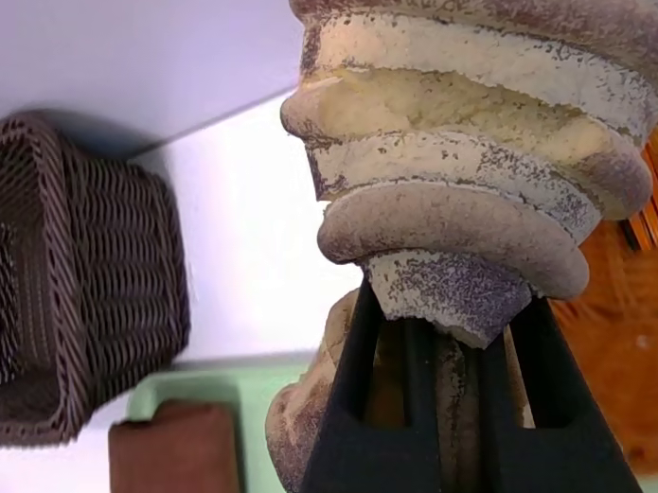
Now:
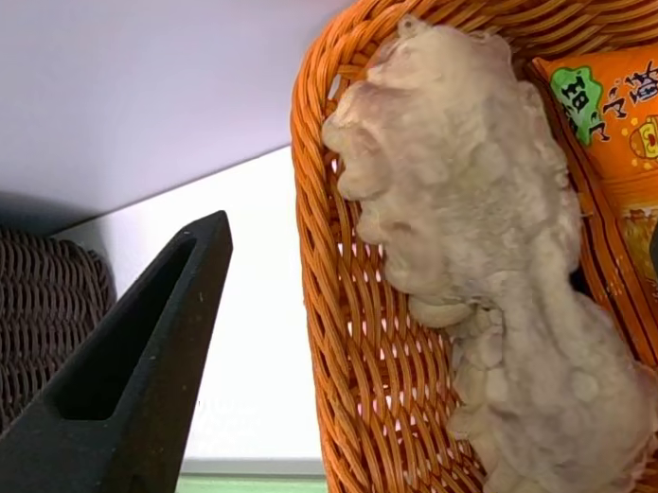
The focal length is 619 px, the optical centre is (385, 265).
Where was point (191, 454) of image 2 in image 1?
[249, 352]
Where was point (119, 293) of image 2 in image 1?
[182, 212]
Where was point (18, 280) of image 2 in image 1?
[99, 191]
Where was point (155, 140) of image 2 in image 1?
[222, 63]
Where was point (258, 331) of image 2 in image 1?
[310, 238]
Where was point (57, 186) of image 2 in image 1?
[129, 110]
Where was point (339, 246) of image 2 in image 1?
hidden
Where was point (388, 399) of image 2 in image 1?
hidden
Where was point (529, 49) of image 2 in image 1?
out of view
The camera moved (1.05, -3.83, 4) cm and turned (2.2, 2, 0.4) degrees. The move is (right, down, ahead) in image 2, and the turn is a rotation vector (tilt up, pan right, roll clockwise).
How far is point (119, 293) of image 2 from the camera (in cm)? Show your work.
In image 1: (182, 212)
Lens distortion: small
Without the rotation = (182, 212) rotated by (-2.2, -2, -0.4) degrees = (158, 237)
Parallax in y = 237 - 293 = -56 px
Pixels from centre = 237 - 265 = -28 px
Depth = (focal length * move down - pixels from centre * move ahead) / parallax = (619 * (-3.83) - (-28) * 4) / (-56) = (-2370.77 - (-112)) / (-56) = -2258.77 / (-56) = 40.3 cm
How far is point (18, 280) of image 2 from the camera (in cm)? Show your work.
In image 1: (99, 191)
Lens distortion: small
Without the rotation = (99, 191) rotated by (-2.2, -2, -0.4) degrees = (73, 216)
Parallax in y = 216 - 280 = -64 px
Pixels from centre = 216 - 265 = -49 px
Depth = (focal length * move down - pixels from centre * move ahead) / parallax = (619 * (-3.83) - (-49) * 4) / (-64) = (-2370.77 - (-196)) / (-64) = -2174.77 / (-64) = 34.0 cm
